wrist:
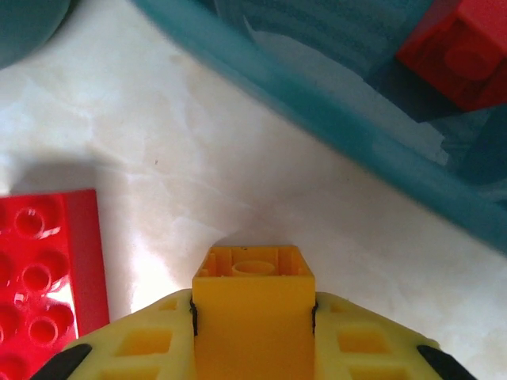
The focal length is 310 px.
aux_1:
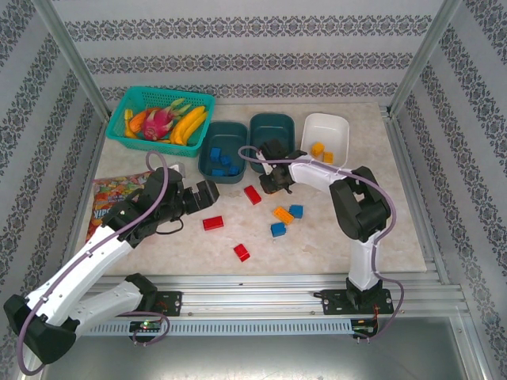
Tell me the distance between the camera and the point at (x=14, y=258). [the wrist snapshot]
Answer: 0.092 metres
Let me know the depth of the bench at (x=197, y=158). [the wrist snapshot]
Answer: 0.109 metres
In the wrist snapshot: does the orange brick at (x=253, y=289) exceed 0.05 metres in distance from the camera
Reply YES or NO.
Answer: YES
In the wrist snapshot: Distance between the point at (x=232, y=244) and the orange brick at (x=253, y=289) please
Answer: 0.034 metres
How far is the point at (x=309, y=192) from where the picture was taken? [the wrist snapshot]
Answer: 0.110 metres
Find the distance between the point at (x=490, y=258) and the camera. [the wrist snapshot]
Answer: 0.112 metres
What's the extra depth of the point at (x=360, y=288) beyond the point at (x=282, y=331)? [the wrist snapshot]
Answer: 0.034 metres
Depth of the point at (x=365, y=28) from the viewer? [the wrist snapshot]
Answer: 0.102 metres
